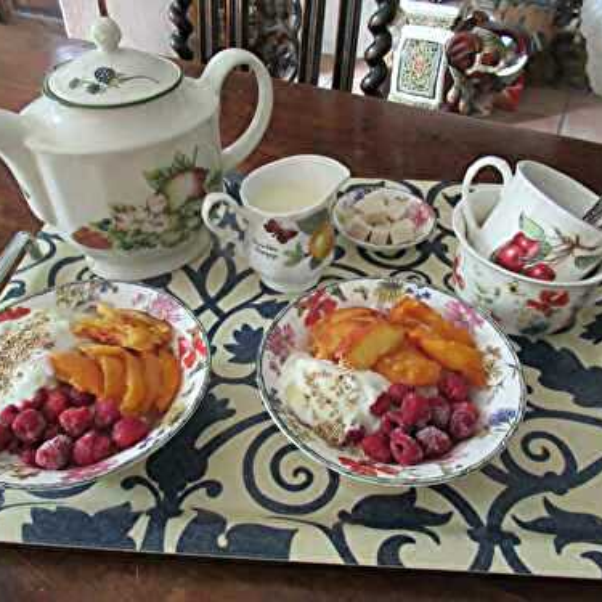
How far is the teapot lid from me, looking through this camera?
57.0 centimetres.
What depth does the camera see the white ceramic cup at x=532, y=292 at?
That's 57.5 centimetres.
What depth would a depth sensor at the camera report for the floral teapot?
Estimated at 55.7 centimetres.
camera to the spot at x=548, y=341 distance pls
Roughly 61.5 centimetres.
